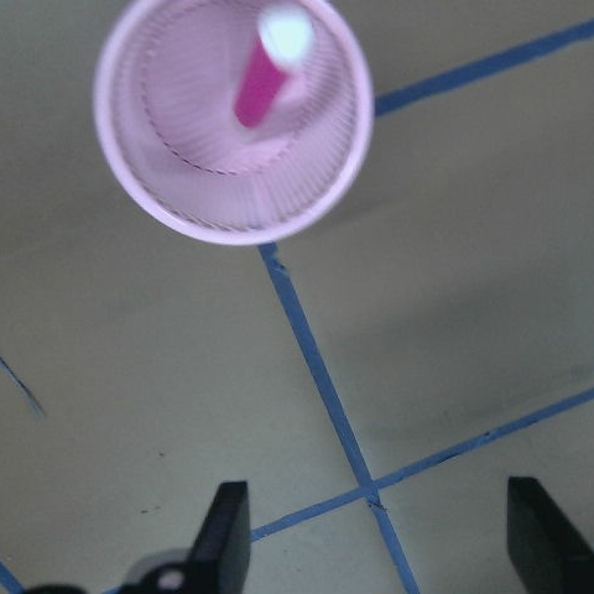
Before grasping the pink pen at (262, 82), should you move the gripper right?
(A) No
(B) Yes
A
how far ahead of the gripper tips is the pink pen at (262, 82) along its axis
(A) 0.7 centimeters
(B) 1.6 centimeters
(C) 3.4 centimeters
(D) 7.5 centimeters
D
